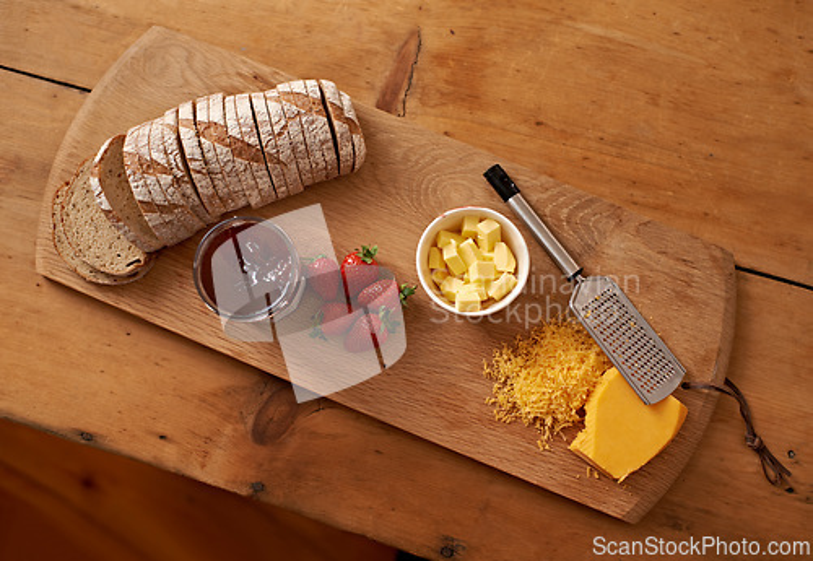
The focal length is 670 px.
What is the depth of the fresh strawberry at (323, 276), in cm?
56.4
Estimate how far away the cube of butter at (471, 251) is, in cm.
55.7
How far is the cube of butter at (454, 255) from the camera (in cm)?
55.8
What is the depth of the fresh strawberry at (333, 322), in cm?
56.9
